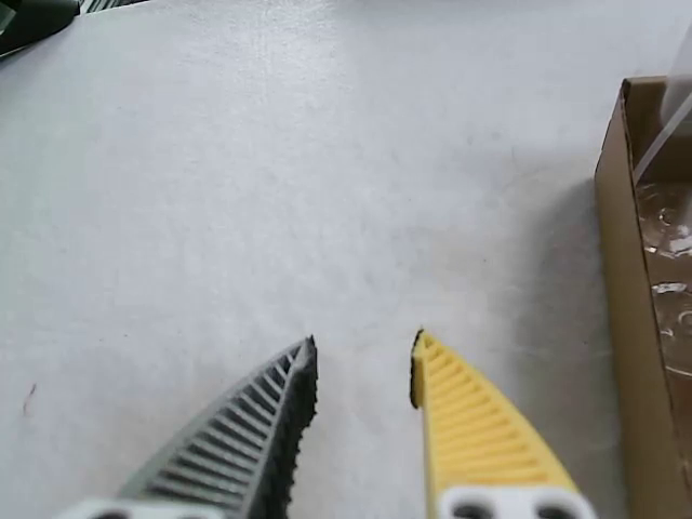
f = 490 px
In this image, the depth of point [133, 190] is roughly 282 millimetres.
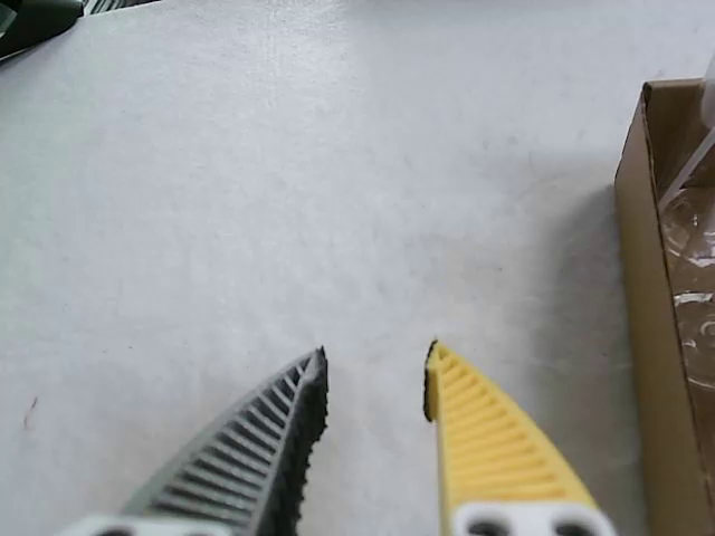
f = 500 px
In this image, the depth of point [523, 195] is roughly 237 millimetres.
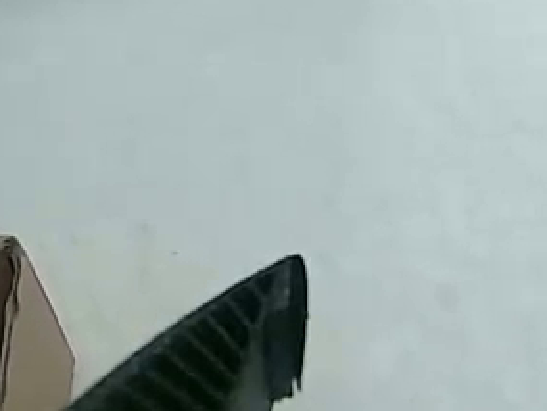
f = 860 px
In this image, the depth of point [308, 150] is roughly 294 millimetres.
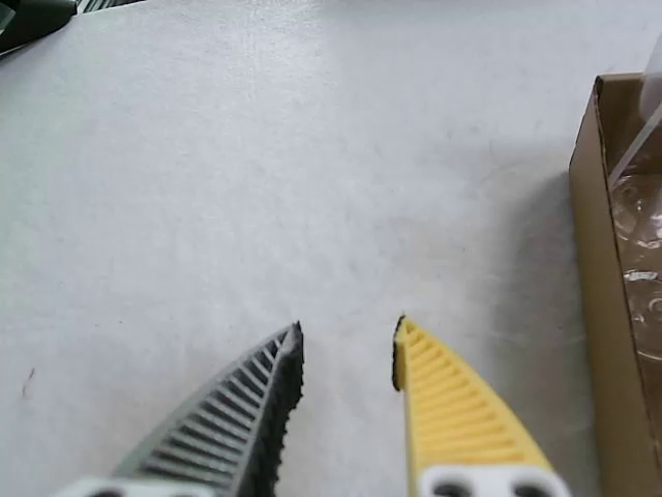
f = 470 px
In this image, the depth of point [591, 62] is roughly 272 millimetres.
